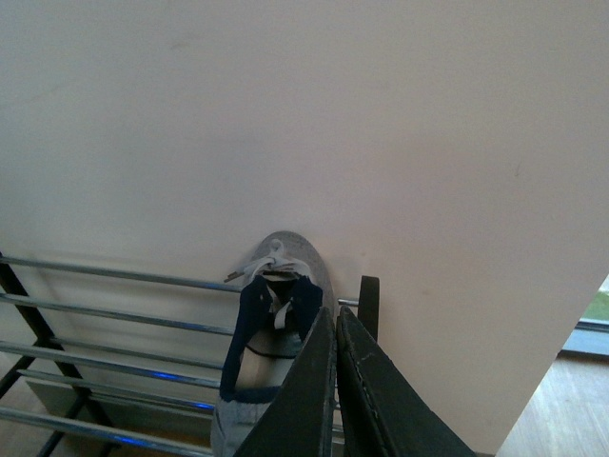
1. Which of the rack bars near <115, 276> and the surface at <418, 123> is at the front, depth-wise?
surface at <418, 123>
